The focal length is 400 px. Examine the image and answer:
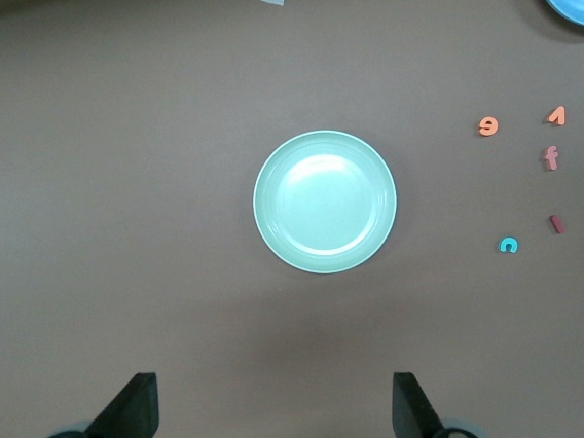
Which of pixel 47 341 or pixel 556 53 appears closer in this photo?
pixel 556 53

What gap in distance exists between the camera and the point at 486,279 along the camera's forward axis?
57.2 cm

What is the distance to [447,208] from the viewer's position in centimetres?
56.8

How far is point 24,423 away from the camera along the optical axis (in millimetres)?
611

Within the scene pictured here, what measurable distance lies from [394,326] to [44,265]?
52.6 centimetres

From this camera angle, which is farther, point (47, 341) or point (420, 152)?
point (47, 341)

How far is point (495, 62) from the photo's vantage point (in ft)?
1.812

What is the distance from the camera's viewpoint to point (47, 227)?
0.590 meters

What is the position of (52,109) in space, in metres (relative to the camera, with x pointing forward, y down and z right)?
(0.579, -0.157, -0.342)

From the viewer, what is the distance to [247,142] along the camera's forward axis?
1.876ft

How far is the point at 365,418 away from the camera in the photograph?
59.1 cm

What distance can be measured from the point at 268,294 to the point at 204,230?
0.435 ft

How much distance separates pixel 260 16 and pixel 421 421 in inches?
22.32

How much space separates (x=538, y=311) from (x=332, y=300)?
304 millimetres

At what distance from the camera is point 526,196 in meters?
0.562

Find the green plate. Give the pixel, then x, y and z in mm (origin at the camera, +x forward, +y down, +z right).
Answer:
(324, 199), at (567, -27, 46)

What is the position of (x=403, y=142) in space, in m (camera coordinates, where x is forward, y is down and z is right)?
(0.564, -0.108, 0.158)
